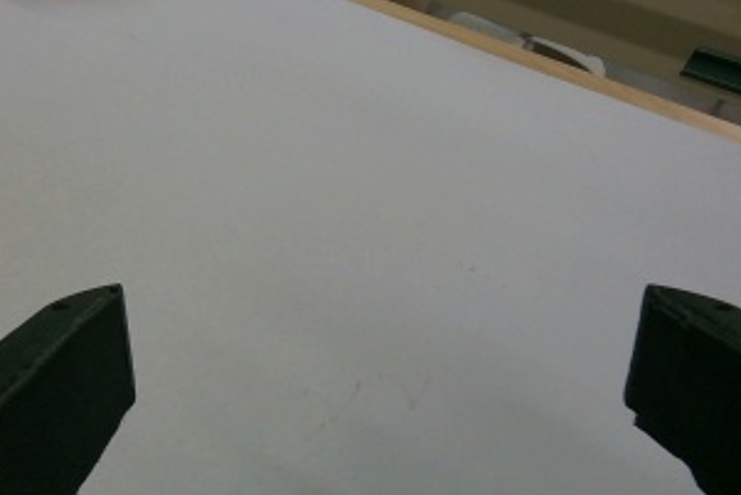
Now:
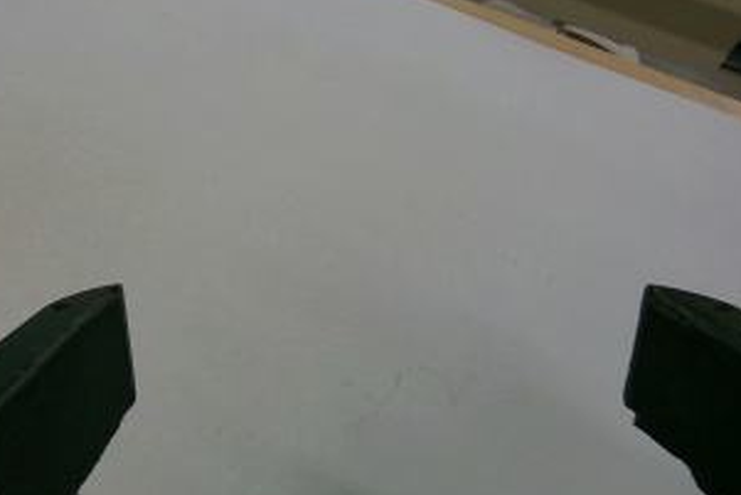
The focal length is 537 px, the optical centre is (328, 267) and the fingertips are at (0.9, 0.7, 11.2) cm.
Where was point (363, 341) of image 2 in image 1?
[328, 351]
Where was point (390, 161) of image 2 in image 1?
[357, 176]
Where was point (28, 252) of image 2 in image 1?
out of view
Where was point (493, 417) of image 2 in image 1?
[466, 422]
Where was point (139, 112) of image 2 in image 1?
[103, 132]
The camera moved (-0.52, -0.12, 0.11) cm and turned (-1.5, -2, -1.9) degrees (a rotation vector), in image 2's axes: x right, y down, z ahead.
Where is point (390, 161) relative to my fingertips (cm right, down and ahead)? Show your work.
Match in image 1: (357, 176)
Lens distortion: small
Corrected for the turn = (357, 176) rotated by (1.5, 2, 1.9) degrees = (379, 163)
Parallax in x = 379 - 390 = -11 px
Pixels from centre = 379 - 328 = 51 px
Depth = (focal length * move right - pixels from centre * move ahead) / parallax = (537 * (-0.52) - 51 * 0.11) / (-11) = (-279.24 - 5.61) / (-11) = -284.85 / (-11) = 25.9 cm
Right of the camera = (x - centre x) * depth / focal length = (390 - 328) * 25.9 / 537 = 3.0 cm
Down from the camera = (y - centre y) * depth / focal length = (161 - 267) * 25.9 / 537 = -5.1 cm
Offset = (right, down, depth) - fingertips = (3.0, -5.1, 25.9) - (0.9, 0.7, 11.2) = (2.1, -5.8, 14.7) cm
Would the fingertips close on that exact spot? no
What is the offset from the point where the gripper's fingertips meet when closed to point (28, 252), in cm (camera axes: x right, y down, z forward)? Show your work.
Match in image 1: out of view, so can't triangulate
Estimated depth ~ 18.0 cm
Right of the camera = (x - centre x) * depth / focal length = (28 - 328) * 18.0 / 537 = -10.1 cm
Down from the camera = (y - centre y) * depth / focal length = (252 - 267) * 18.0 / 537 = -0.5 cm
Offset = (right, down, depth) - fingertips = (-10.1, -0.5, 18.0) - (0.9, 0.7, 11.2) = (-11.0, -1.2, 6.8) cm
Would the fingertips close on that exact spot? no
